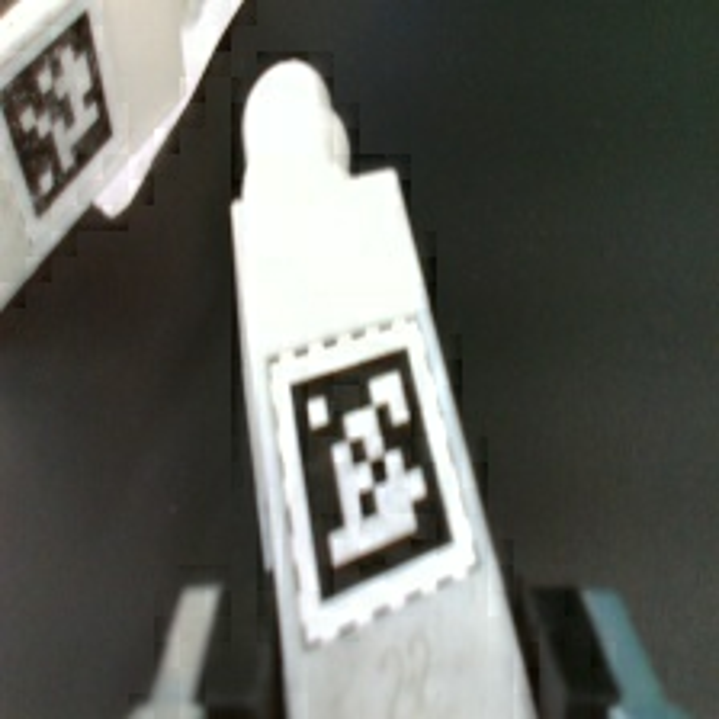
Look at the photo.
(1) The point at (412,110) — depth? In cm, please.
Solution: 14.6 cm
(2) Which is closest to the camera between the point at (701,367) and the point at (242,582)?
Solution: the point at (242,582)
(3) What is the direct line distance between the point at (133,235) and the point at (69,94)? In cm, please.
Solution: 2.1 cm
